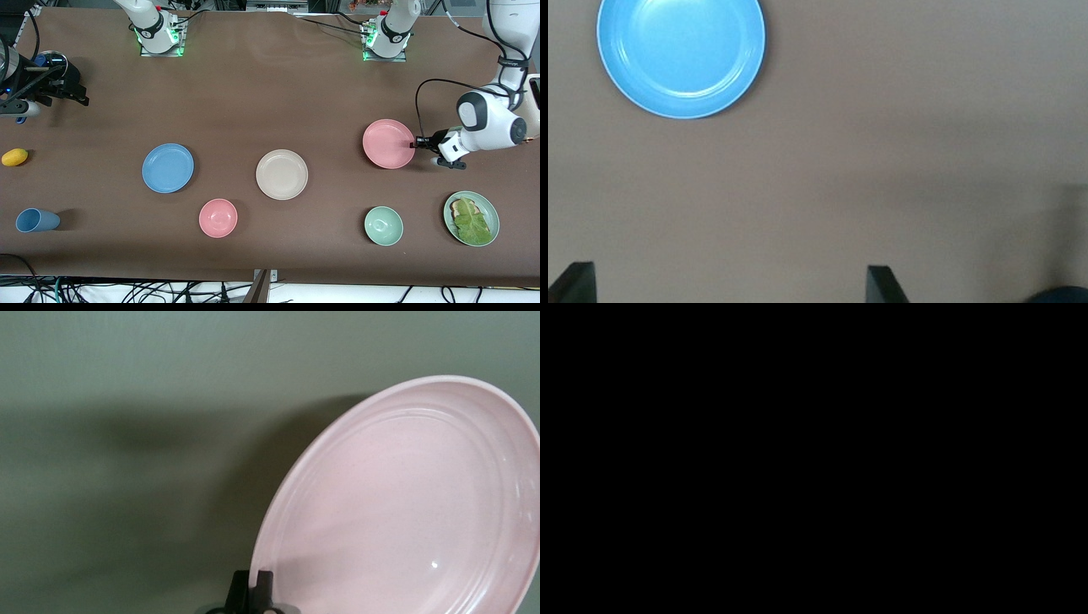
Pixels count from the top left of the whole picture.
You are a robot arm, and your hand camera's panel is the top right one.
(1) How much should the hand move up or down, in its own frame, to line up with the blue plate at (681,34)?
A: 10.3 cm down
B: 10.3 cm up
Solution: B
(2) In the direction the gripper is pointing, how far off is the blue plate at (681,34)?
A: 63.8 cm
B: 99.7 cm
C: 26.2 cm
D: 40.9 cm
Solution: D
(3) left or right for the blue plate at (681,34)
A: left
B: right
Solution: A
